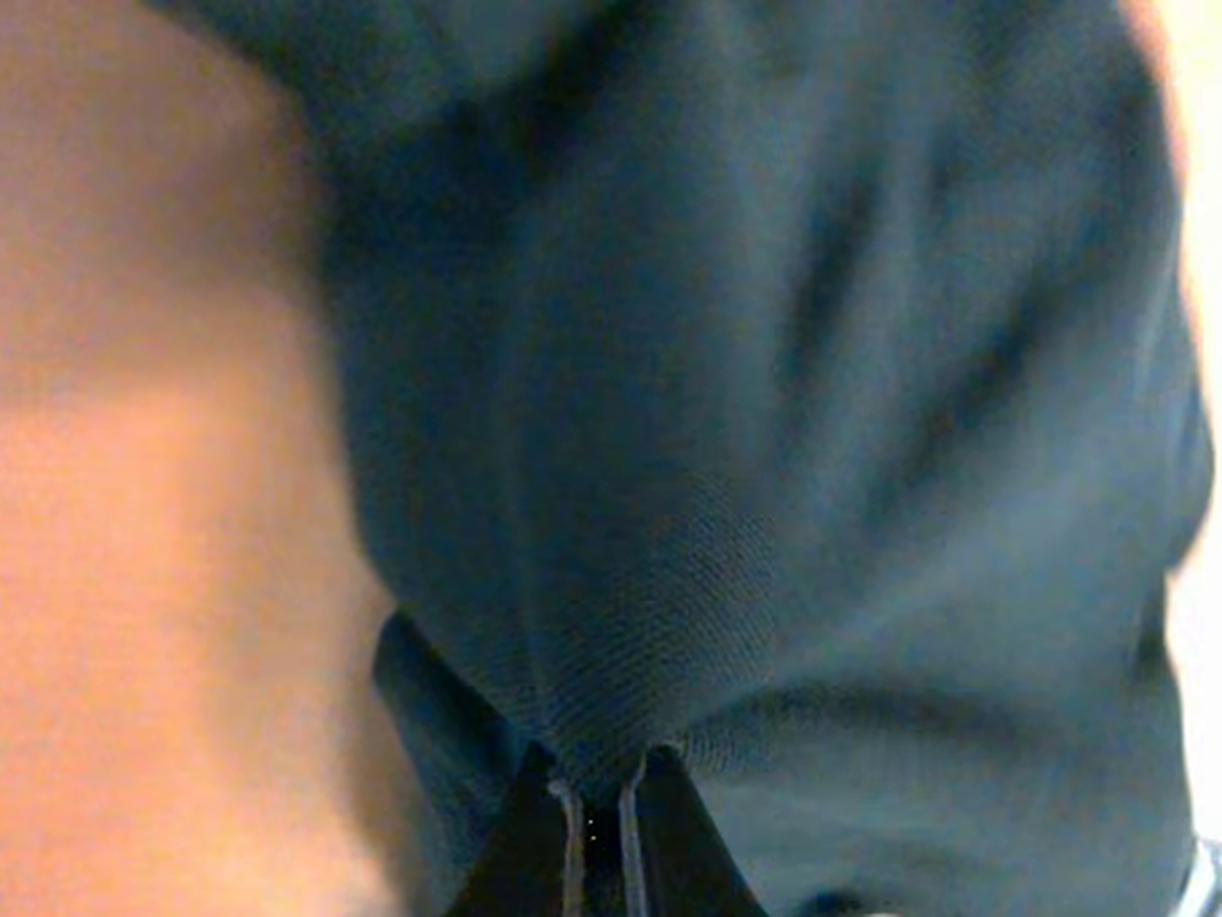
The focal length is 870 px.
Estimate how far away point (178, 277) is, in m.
0.23
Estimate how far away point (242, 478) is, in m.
0.23
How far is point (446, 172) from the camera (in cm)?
22.7
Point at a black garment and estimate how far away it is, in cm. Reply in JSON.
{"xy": [909, 323], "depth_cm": 23.1}
